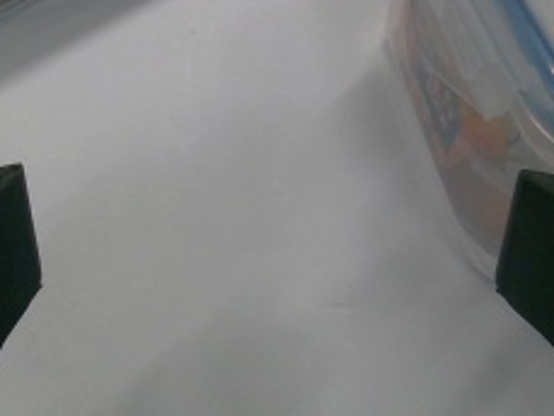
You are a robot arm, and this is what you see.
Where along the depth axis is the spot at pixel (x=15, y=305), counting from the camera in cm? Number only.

8.7

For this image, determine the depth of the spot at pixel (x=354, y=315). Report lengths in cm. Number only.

14.1

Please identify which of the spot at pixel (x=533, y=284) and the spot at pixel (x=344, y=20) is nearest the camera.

spot at pixel (x=533, y=284)

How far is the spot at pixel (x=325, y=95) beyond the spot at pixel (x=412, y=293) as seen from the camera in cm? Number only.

4.0

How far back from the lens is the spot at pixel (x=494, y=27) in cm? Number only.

10.7

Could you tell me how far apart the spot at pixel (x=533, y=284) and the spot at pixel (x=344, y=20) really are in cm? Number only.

14.4

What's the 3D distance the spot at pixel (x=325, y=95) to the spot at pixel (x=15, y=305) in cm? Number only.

12.8

